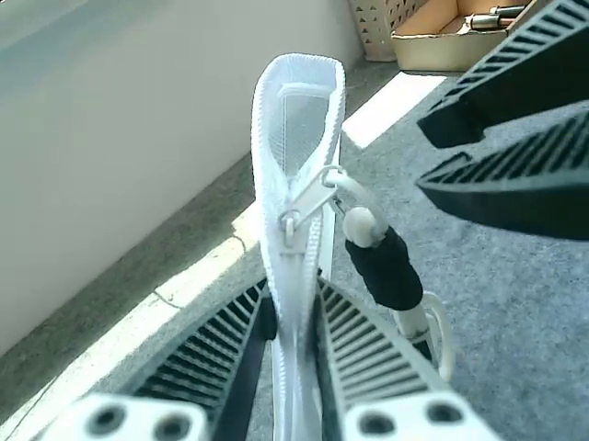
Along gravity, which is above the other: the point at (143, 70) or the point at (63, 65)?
The point at (63, 65)
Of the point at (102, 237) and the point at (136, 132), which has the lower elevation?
The point at (102, 237)
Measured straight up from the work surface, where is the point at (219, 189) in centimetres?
About 0.0 cm
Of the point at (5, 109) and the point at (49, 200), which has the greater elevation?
The point at (5, 109)
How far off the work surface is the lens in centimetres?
About 26.0 cm
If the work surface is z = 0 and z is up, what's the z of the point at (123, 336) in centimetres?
About 0.0 cm
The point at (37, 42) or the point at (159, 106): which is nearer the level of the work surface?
The point at (159, 106)
